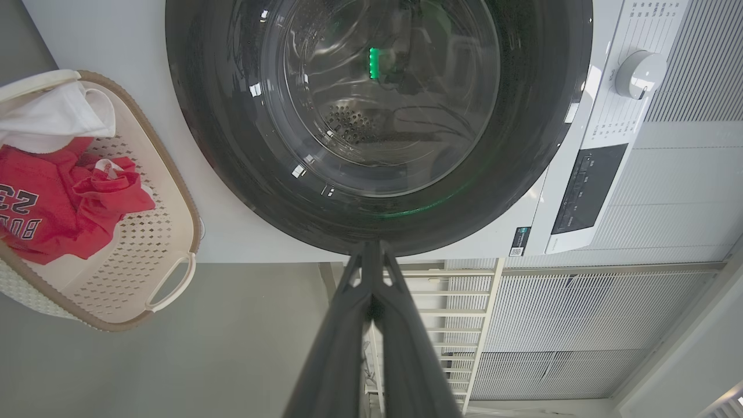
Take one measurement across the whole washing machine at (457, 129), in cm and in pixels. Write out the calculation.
True span ~ 68.9 cm
Opposite edges: (190, 129), (637, 129)
Span in the image = 637 - 190 = 447 px
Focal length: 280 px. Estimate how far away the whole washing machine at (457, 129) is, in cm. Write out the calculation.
Depth = focal length * true span / span in the image = 280 * 68.9 / 447 = 43.2 cm
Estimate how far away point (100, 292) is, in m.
0.42
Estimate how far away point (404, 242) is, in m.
0.47
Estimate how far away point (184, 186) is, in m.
0.44
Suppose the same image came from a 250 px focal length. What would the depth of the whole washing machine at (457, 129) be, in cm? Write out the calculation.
Depth = focal length * true span / span in the image = 250 * 68.9 / 447 = 38.5 cm
